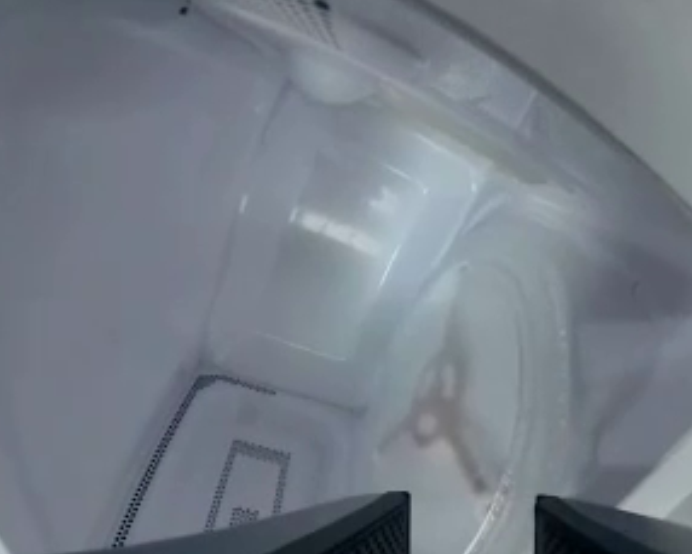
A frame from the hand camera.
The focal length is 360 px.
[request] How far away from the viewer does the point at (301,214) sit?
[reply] 13.1 inches
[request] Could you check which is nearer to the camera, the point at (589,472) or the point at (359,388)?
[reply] The point at (589,472)
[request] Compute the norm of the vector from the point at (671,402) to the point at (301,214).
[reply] 12.1 inches
